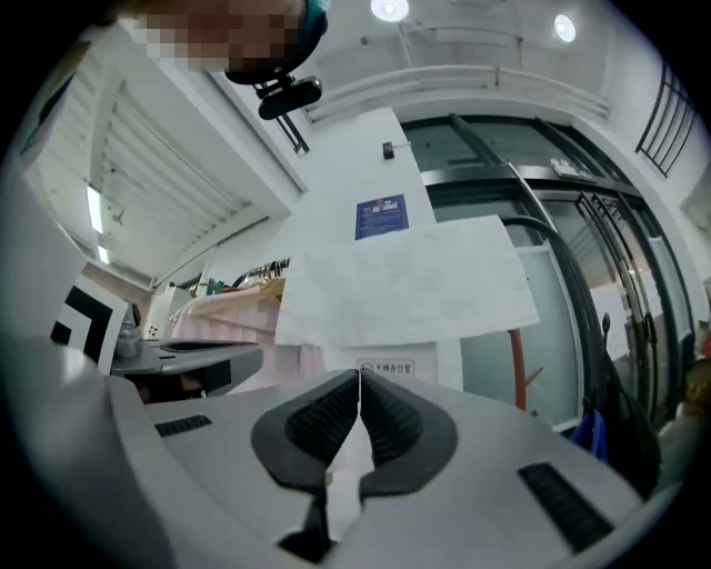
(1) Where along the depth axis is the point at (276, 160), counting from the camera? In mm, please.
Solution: Around 1110 millimetres.
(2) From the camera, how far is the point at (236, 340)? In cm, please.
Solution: I'd estimate 29.0 centimetres.
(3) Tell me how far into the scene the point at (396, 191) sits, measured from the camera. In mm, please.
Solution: Close to 990 millimetres.
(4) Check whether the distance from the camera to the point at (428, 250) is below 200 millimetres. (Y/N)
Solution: N
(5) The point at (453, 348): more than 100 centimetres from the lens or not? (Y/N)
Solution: N
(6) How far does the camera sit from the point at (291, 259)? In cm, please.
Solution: About 46.7 centimetres.
